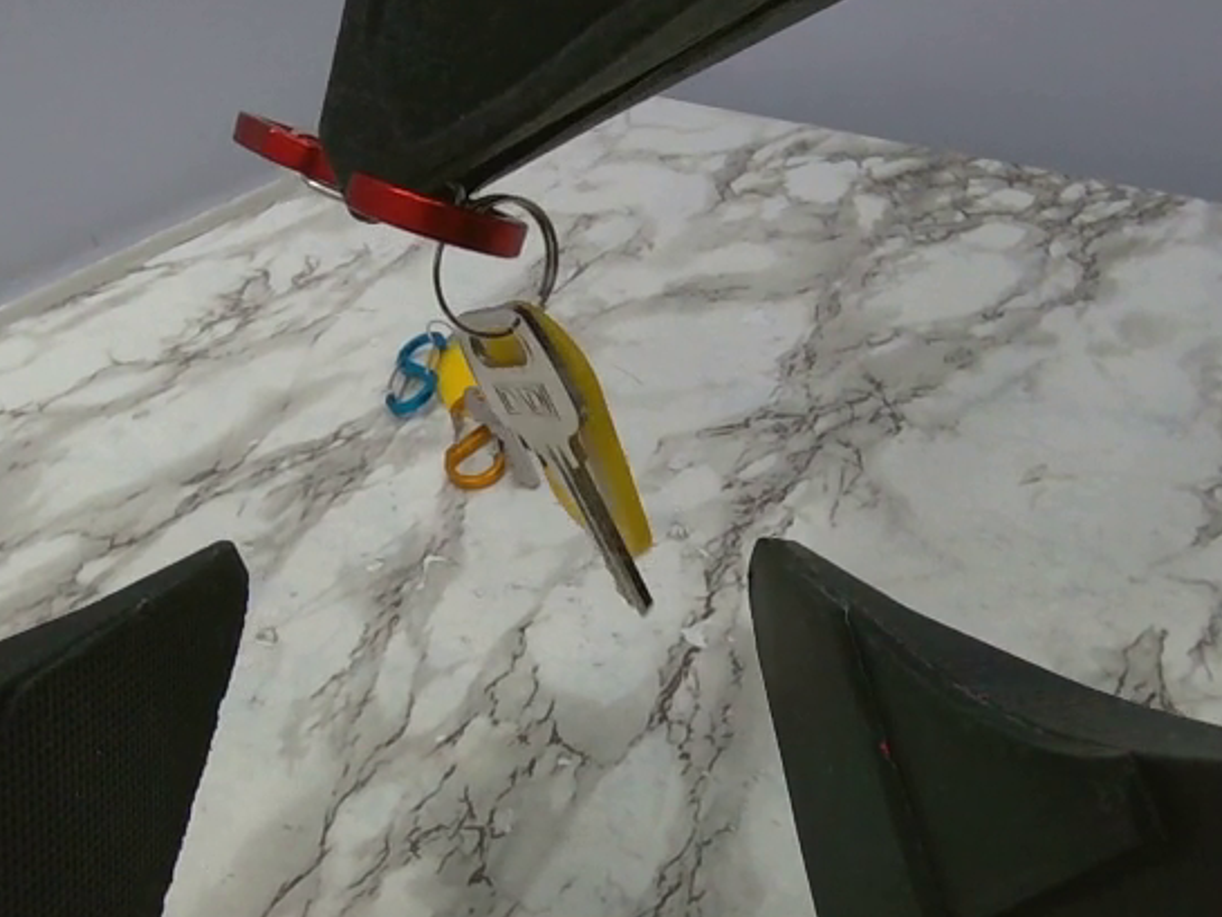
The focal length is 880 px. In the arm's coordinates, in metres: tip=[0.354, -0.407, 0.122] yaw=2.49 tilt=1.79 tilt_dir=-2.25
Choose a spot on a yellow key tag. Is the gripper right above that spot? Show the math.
Yellow key tag: pixel (568, 366)
Spot straight below the gripper: (497, 560)
Offset right in the picture: about 0.015 m
Offset up in the picture: about -0.003 m
Picture right, in the arm's axes = (cos(yaw), sin(yaw)) = (cos(2.49), sin(2.49)) = (-0.795, 0.606)
Picture up, in the arm's axes = (-sin(yaw), cos(yaw)) = (-0.606, -0.795)
Move = offset right * picture right + offset up * picture up = 0.015 * (-0.795, 0.606) + (-0.003) * (-0.606, -0.795) = (-0.010, 0.011) m
New position = tip + move = (0.354, -0.407) + (-0.010, 0.011) = (0.344, -0.396) m
Distance to move = sqrt((-0.010)^2 + 0.011^2) = 0.015 m
Lined up (within 0.02 m)? 0.015 < 0.02, so yes
